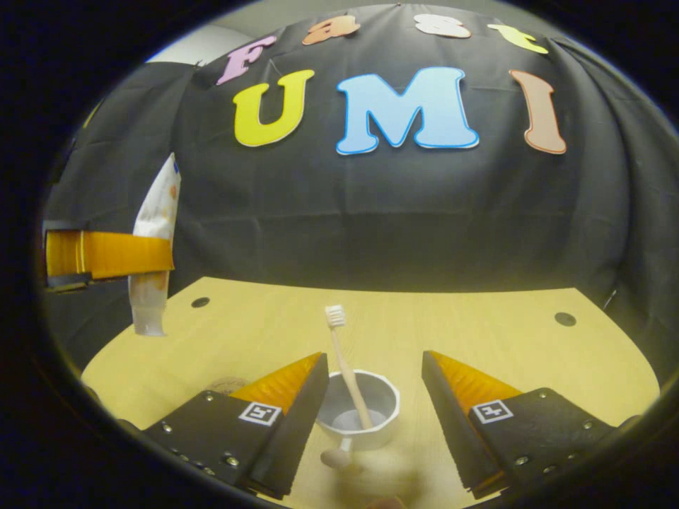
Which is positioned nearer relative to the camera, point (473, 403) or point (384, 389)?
point (473, 403)

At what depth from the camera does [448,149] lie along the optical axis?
412 millimetres

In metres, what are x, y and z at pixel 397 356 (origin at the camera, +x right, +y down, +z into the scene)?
(0.077, 0.163, 0.280)

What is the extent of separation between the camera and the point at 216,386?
0.766 feet

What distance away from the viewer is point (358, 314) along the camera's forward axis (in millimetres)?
399

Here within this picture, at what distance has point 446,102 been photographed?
36.7cm

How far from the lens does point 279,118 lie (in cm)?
53.5

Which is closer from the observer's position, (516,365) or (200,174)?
(516,365)

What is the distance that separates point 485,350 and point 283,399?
0.297 m

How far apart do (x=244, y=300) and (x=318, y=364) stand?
1.340ft

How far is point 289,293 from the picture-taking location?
0.504 m

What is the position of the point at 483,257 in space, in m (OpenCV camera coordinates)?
(0.341, 0.007, 0.462)

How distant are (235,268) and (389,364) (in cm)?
65.2

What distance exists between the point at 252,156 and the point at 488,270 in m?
0.752

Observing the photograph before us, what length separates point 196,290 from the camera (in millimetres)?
540

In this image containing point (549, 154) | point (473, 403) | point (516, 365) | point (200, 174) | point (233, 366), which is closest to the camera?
point (473, 403)

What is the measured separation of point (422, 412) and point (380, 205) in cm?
46.9

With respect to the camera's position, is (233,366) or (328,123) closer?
(233,366)

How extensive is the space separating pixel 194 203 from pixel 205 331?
616 mm

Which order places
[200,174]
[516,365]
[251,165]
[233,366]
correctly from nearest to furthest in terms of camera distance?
[516,365]
[233,366]
[251,165]
[200,174]

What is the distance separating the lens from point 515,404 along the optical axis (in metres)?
0.048

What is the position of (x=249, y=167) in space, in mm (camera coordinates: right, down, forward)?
(-287, -299, 609)

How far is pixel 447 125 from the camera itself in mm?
390
